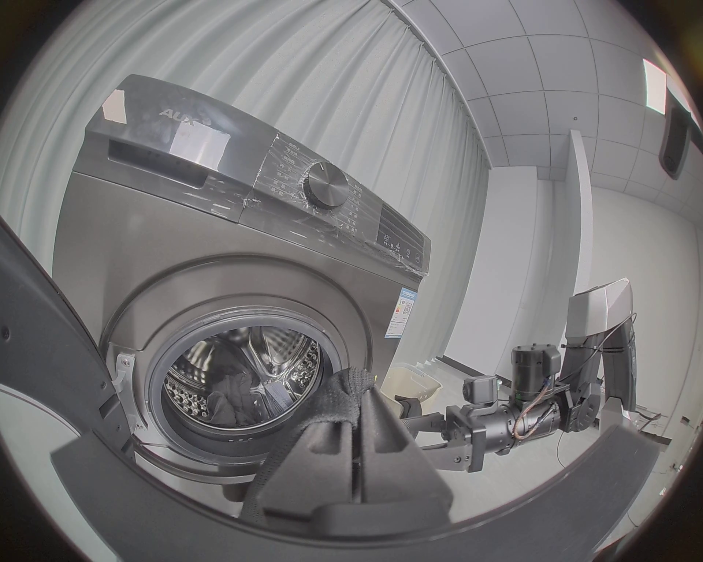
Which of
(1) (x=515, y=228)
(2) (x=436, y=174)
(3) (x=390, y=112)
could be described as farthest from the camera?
(1) (x=515, y=228)

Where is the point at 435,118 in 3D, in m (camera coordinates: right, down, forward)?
(0.699, -1.342, 1.191)

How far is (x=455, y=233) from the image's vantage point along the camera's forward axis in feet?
5.601

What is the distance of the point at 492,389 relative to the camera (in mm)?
169

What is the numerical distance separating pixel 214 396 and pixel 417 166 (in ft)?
4.962

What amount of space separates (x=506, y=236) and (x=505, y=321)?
1.082m

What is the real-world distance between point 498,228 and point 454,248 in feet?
3.420

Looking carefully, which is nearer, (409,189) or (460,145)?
(409,189)

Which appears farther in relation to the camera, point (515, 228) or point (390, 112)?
point (515, 228)

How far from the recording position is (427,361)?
1.971 m

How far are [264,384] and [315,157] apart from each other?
64.2 cm

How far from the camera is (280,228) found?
204mm

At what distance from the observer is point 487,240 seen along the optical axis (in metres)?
2.176

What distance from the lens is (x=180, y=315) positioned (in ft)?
0.542

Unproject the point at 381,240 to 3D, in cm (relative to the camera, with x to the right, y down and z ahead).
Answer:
(4.8, -6.3, 29.8)

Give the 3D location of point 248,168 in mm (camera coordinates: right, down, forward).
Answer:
(-105, -115, 163)

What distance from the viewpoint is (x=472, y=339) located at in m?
2.073

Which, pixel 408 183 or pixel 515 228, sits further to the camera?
pixel 515 228

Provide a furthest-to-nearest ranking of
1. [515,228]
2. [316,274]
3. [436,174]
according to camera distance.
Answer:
1. [515,228]
2. [436,174]
3. [316,274]

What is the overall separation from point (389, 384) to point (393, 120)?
59.40 inches

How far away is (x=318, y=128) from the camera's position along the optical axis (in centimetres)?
68.5

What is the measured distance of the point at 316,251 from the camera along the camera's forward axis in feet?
0.790

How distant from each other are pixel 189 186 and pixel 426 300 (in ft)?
5.511
